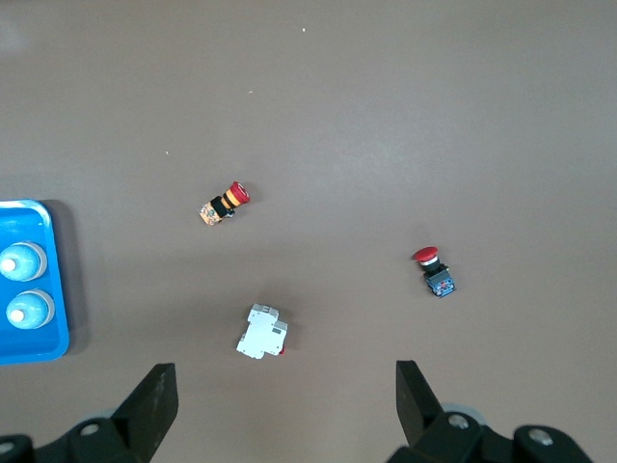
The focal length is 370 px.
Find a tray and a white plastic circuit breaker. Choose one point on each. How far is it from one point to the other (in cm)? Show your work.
Tray: at (24, 217), depth ~ 60.9 cm
White plastic circuit breaker: at (264, 337), depth ~ 59.8 cm
Gap in the image plane ~ 44.2 cm
Depth gap = 60.9 - 59.8 = 1.1 cm
Total distance = sqrt(gap in the image plane**2 + depth gap**2) = sqrt(44.2**2 + 1.1**2) = 44.2 cm
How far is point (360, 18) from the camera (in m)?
0.581
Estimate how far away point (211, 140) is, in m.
0.600
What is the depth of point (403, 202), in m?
0.611
